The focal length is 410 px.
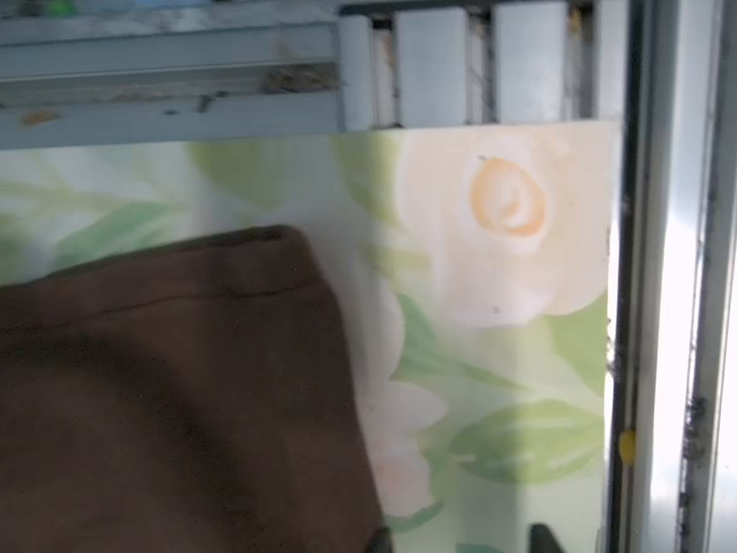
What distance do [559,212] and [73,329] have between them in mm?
144

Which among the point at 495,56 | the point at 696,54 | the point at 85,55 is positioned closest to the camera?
the point at 696,54

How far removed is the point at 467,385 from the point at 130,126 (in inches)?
5.38

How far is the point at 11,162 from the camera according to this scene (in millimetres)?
153

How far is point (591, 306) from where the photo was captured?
4.22 inches

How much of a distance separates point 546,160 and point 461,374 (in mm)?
62

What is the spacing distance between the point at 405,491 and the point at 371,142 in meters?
0.100

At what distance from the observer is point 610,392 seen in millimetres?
112

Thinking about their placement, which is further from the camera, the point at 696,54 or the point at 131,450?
the point at 131,450

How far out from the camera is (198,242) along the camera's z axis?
13.8 cm

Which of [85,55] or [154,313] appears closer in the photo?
[154,313]

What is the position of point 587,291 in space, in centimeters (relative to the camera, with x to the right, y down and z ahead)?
(6.2, 0.4, 10.7)

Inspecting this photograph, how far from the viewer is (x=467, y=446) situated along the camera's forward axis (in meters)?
0.121

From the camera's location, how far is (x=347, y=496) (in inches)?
5.10

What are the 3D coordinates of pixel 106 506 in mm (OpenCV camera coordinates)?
(-72, 61, 131)

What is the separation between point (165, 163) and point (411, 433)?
10.4 centimetres

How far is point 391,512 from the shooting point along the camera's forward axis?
0.131 meters

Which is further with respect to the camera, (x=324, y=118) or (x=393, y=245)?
(x=324, y=118)

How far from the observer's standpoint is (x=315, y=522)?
133 mm

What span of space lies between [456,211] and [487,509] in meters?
0.087

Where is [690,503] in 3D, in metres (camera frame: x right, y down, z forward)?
(0.098, 0.065, 0.104)

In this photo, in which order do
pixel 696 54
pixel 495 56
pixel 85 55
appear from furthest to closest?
pixel 85 55 → pixel 495 56 → pixel 696 54

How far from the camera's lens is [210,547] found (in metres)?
0.128
